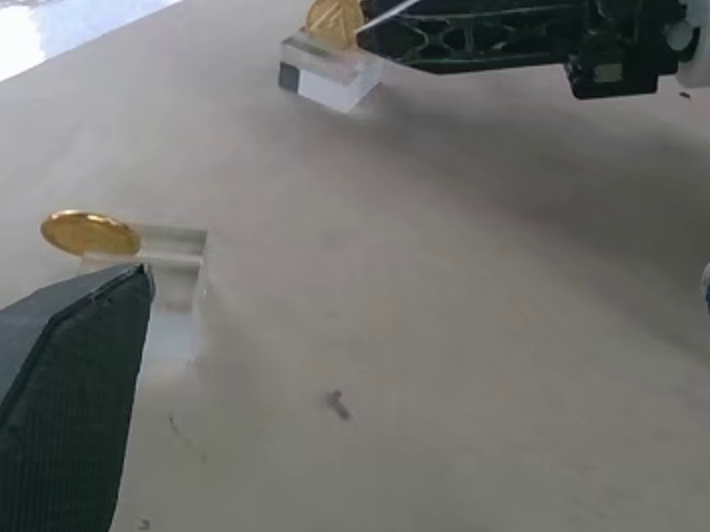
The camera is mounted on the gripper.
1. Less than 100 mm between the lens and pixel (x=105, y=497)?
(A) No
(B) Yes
(B) Yes
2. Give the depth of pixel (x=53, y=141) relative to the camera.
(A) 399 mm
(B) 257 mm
(B) 257 mm
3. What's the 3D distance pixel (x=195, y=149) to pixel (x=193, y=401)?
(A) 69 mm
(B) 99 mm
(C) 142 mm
(B) 99 mm
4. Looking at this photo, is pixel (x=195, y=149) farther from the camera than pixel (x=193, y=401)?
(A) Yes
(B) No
(A) Yes
